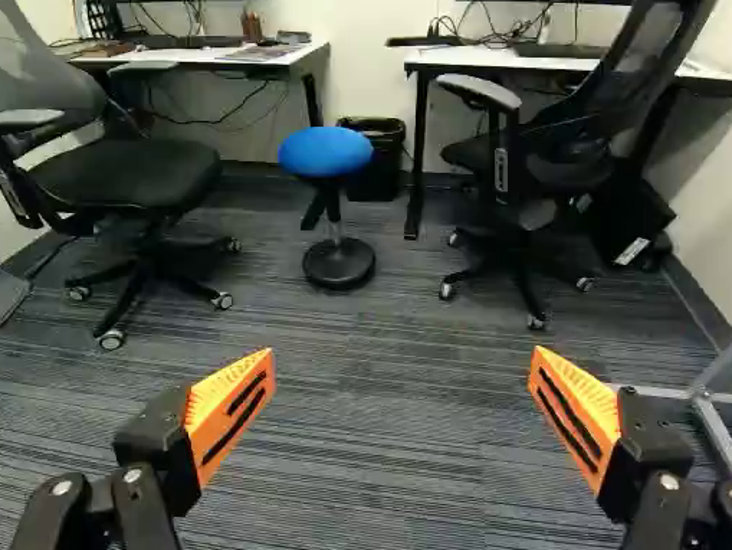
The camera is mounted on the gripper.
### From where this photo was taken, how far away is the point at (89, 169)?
The range from the camera to the point at (89, 169) is 1111 millimeters.

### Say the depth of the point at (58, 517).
From where the picture was taken, the point at (58, 517) is about 97 millimeters away.

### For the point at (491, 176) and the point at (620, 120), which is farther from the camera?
Between the point at (620, 120) and the point at (491, 176), the one that lies farther from the camera is the point at (491, 176).

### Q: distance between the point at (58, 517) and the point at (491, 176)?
Taking depth into account, the point at (58, 517) and the point at (491, 176) are 1198 millimeters apart.

